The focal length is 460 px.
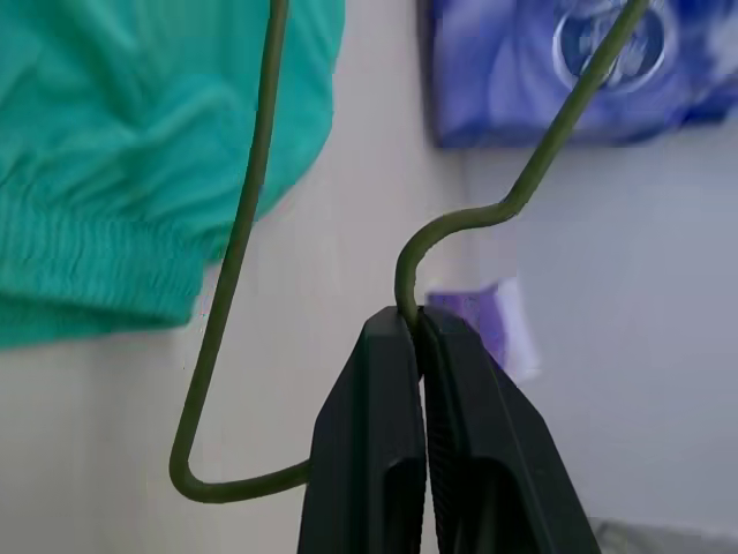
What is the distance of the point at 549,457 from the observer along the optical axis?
2.45 inches

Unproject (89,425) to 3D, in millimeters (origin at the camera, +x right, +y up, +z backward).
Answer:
(-80, -42, -129)

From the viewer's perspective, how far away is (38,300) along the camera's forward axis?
4.49 inches

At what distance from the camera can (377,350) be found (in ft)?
0.250

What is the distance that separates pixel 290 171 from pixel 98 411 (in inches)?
4.98

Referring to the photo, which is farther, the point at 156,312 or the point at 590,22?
the point at 590,22

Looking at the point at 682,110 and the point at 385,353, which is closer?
the point at 385,353

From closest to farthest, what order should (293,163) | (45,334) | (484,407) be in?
(484,407) < (45,334) < (293,163)

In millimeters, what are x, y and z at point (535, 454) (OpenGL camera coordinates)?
(23, -24, -62)

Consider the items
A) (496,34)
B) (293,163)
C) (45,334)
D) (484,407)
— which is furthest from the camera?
(496,34)

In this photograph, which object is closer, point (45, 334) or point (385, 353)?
point (385, 353)

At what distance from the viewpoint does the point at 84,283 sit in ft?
0.387

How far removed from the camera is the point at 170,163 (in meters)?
0.138

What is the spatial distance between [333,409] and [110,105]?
0.109m

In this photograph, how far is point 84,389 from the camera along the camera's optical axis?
0.128 metres

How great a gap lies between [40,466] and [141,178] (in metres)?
0.081

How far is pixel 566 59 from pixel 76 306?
474 mm

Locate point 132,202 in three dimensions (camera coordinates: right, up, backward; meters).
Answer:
(-0.066, 0.021, -0.128)

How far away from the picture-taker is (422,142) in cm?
48.3

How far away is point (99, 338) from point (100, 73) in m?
0.074

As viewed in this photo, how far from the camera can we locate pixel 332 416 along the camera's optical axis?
0.069 meters

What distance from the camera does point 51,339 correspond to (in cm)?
11.9

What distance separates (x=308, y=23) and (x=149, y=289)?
18.5cm
